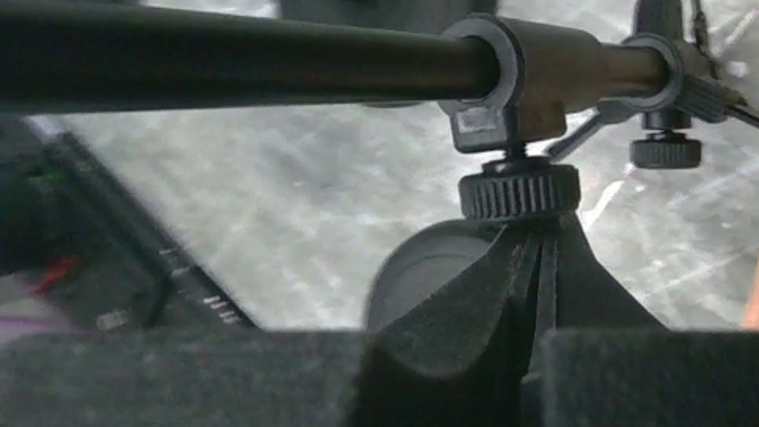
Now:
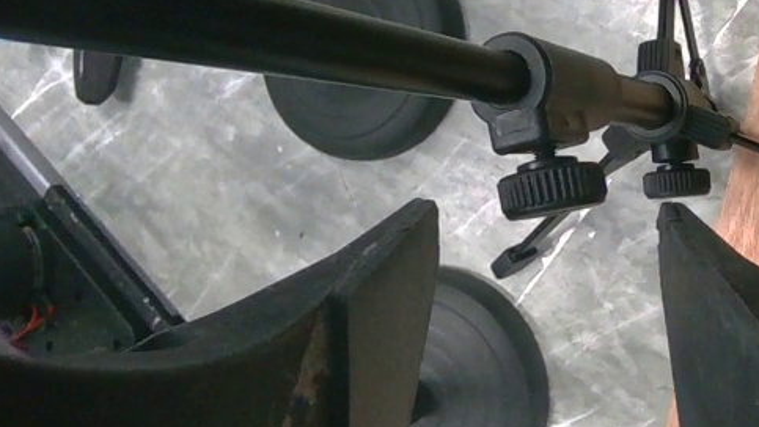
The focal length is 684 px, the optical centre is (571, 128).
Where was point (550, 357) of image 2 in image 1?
hidden
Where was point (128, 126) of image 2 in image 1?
hidden
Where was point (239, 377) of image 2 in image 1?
on the gripper
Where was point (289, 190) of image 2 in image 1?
[310, 139]
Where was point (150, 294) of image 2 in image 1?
[169, 245]
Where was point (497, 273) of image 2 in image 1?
hidden
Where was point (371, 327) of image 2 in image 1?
on the gripper
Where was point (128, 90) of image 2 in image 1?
hidden
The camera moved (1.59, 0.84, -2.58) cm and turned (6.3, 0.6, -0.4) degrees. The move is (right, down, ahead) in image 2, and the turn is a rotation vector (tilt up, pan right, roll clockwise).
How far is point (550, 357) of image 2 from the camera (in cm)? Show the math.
In image 1: hidden, so can't triangulate
Depth by eye ≈ 30.5 cm
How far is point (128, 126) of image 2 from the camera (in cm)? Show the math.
In image 1: hidden, so can't triangulate
Depth by eye ≈ 39.3 cm
